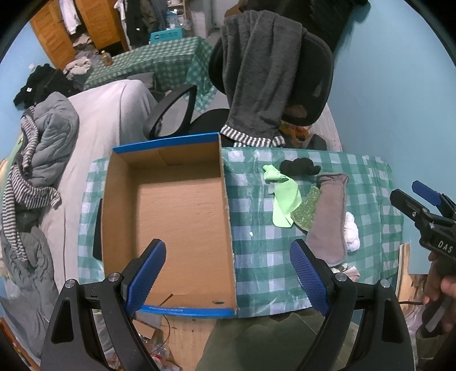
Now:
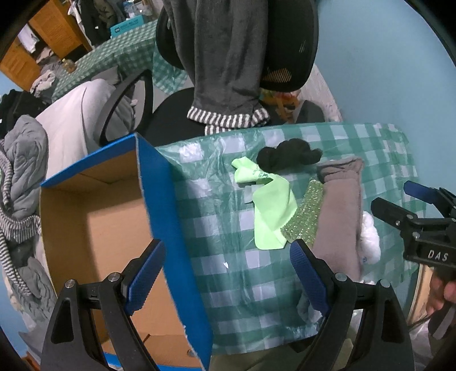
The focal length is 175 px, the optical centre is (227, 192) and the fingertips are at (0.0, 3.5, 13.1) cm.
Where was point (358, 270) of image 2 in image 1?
[343, 250]
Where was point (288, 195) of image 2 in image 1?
[297, 192]
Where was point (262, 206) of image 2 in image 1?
[280, 196]
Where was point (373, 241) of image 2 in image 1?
[353, 231]
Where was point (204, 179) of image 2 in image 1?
[243, 174]
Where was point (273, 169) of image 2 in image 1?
[288, 174]
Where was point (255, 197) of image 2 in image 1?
[276, 190]
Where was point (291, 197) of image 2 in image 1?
[299, 194]
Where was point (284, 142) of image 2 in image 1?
[298, 159]
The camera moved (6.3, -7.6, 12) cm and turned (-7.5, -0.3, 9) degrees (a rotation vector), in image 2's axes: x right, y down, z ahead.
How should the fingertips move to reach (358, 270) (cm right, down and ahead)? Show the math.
Match in image 1: (343, 250)
Lens distortion: too large to triangulate
Depth by eye ≈ 19.1 cm
Right of the camera ≈ 20.0 cm
Down from the camera ≈ 11.9 cm
From the fingertips = (right, down, depth) - fingertips = (20.0, 11.9, 19.1) - (0.0, 3.5, 13.1) = (20.0, 8.4, 6.0) cm
If I closed now, would that point be between the fingertips? no
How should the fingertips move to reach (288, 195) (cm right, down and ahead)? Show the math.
Match in image 1: (297, 192)
Lens distortion: small
With the camera's turn undone = (297, 192) rotated by (7.5, 0.3, -9) degrees = (296, 158)
Shift in y = 158 - 195 = -37 px
Pixels from centre = 158 - 192 = -34 px
Depth = (focal length × move down - pixels from centre × move ahead) / shift = (175 × (-7.6) - (-34) × 12) / (-37) = (-1330 - (-408)) / (-37) = -922 / (-37) = 24.9 cm
Right of the camera ≈ 9.2 cm
Down from the camera ≈ 0.4 cm
From the fingertips = (right, down, depth) - fingertips = (9.2, 0.4, 24.9) - (0.0, 3.5, 13.1) = (9.2, -3.1, 11.8) cm
If I closed now, would that point be between the fingertips? no
